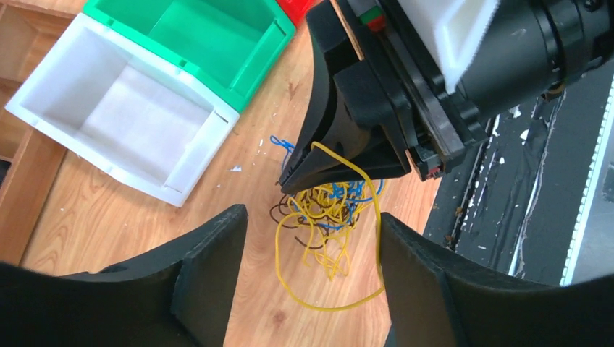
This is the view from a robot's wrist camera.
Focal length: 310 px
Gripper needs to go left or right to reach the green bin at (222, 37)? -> Left, no doubt.
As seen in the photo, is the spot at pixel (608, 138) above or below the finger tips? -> In the photo, the spot at pixel (608, 138) is above the finger tips.
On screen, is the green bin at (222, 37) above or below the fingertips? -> The green bin at (222, 37) appears above the fingertips in the image.
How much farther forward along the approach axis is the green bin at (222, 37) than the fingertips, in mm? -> About 302 mm along the axis.
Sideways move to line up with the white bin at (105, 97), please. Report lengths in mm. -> Probably 257 mm left.
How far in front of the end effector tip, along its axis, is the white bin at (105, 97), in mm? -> Roughly 231 mm.
